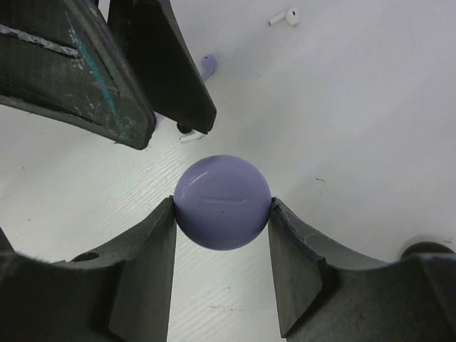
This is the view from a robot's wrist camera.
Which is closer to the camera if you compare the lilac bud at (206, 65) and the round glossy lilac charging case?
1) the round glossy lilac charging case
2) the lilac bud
1
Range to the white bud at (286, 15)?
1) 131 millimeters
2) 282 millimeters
2
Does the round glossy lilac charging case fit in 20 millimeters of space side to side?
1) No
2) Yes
1
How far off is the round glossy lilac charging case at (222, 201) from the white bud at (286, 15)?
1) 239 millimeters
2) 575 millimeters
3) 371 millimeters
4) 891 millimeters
1
